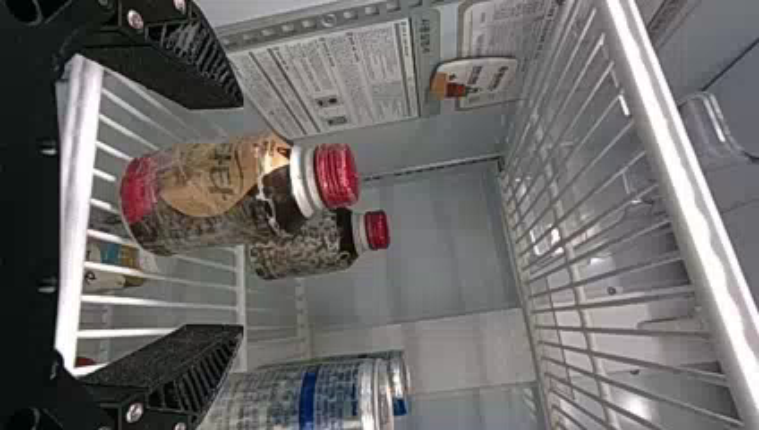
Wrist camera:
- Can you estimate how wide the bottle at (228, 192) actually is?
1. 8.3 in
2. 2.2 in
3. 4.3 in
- 2
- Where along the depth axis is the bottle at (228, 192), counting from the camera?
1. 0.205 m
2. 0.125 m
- 1
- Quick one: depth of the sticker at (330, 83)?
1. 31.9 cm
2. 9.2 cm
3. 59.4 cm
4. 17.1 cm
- 1
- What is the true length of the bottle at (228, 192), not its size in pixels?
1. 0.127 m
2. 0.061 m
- 1
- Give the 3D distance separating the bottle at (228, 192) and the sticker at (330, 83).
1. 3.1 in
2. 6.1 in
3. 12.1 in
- 2
